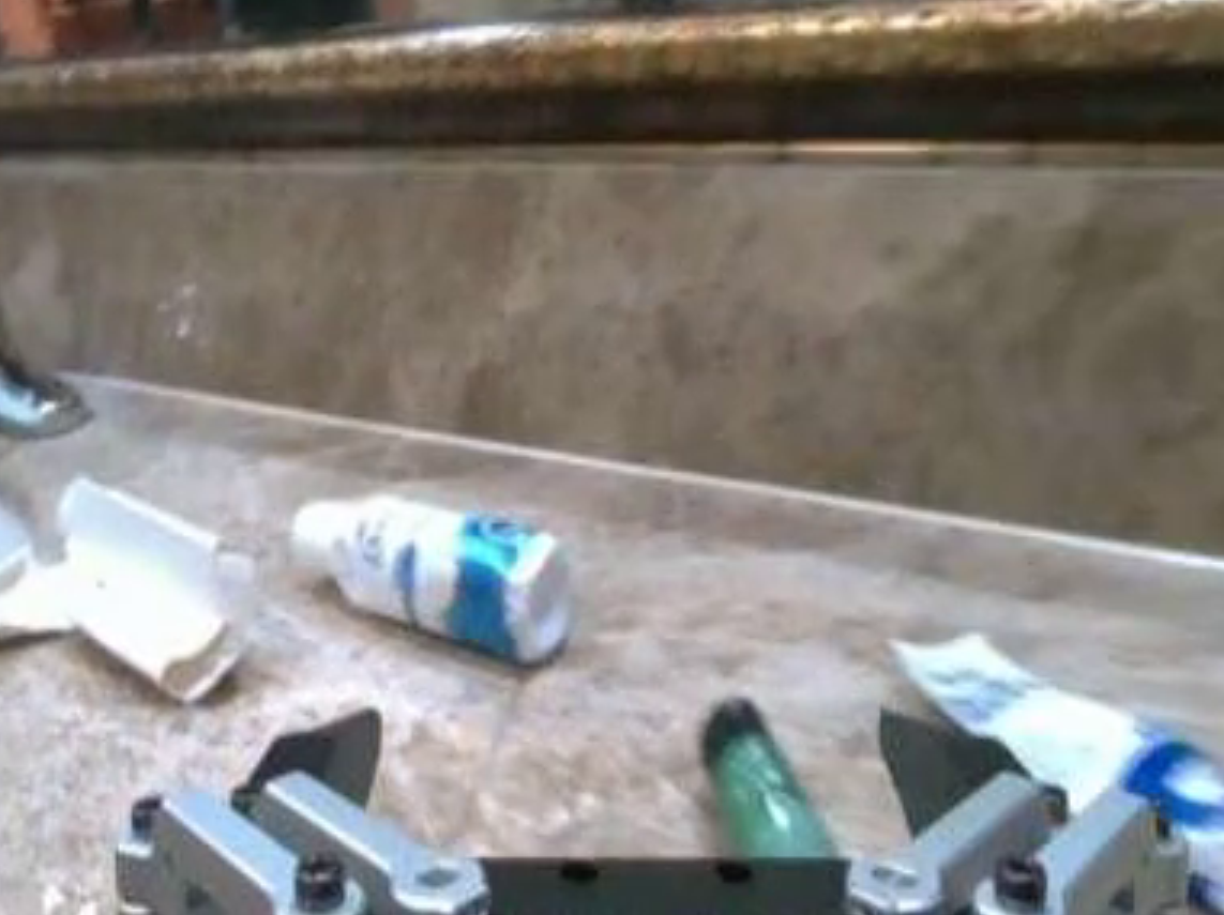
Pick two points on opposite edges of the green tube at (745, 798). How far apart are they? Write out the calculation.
True span ≈ 2.5 cm
Endpoints: (720, 813), (792, 771)
Apparent span = √((792 - 720)² + (813 - 771)²) = 83 px
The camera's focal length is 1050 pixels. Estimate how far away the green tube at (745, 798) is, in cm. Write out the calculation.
Distance from the camera = focal length × true span / apparent span = 1050 × 2.5 / 83 = 31.6 cm
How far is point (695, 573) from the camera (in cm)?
47.7
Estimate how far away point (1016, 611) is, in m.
0.420
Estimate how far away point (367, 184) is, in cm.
63.7
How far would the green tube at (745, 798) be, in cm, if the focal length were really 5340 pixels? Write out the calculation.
Distance from the camera = focal length × true span / apparent span = 5340 × 2.5 / 83 = 160.8 cm
